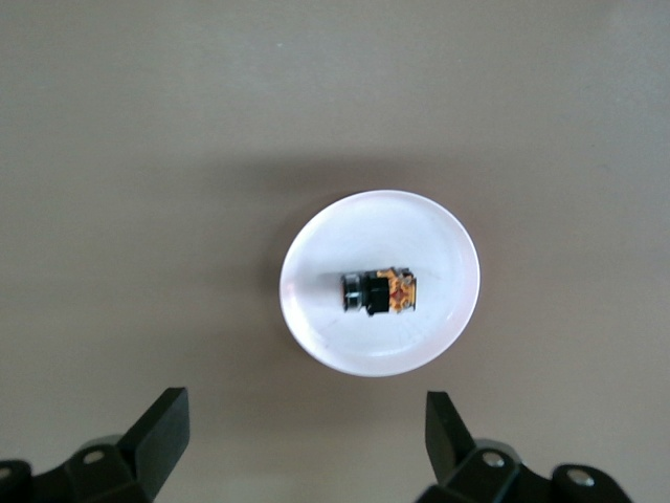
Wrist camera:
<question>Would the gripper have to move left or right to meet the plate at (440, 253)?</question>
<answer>Easy: right.</answer>
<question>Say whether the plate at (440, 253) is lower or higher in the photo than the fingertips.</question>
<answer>In the photo, the plate at (440, 253) appears higher than the fingertips.</answer>
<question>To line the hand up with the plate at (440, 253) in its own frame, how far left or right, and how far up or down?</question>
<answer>You'd move 110 millimetres to the right and 34 millimetres up.</answer>
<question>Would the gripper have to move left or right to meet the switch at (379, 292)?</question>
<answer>Easy: right.</answer>
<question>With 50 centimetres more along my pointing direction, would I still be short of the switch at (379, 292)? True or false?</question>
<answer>false</answer>
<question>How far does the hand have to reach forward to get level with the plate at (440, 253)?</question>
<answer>About 224 millimetres, forward only.</answer>
